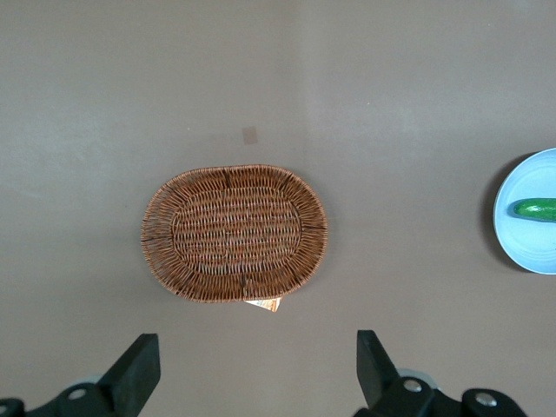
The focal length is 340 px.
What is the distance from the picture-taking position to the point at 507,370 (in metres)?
0.63

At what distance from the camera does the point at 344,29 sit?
543 mm

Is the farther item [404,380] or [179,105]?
[179,105]

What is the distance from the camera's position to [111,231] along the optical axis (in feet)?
1.89

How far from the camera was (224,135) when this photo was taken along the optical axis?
22.11 inches

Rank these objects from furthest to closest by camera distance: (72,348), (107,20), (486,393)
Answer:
(72,348)
(107,20)
(486,393)

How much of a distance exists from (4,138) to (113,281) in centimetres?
28.2

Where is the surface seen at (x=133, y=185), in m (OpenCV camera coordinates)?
(-0.249, -0.047, 0.569)

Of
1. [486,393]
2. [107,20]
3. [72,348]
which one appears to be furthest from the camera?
[72,348]

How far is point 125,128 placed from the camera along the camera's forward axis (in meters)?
0.56

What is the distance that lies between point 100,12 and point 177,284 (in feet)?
1.49

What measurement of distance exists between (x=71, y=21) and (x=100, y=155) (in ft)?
0.69

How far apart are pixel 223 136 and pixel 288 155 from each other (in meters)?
0.11

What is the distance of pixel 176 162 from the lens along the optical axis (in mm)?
566

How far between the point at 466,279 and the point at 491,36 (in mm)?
413

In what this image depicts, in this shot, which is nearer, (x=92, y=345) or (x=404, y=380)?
(x=404, y=380)

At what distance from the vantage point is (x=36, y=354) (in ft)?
1.97

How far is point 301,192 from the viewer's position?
0.55 meters

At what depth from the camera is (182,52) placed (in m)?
0.54

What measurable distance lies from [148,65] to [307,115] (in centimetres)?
27.2

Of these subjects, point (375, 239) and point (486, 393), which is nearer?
point (486, 393)

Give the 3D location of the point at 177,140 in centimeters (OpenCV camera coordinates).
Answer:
(-17.1, -12.1, 56.1)

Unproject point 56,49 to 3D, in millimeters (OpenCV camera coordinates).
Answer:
(-358, -262, 537)
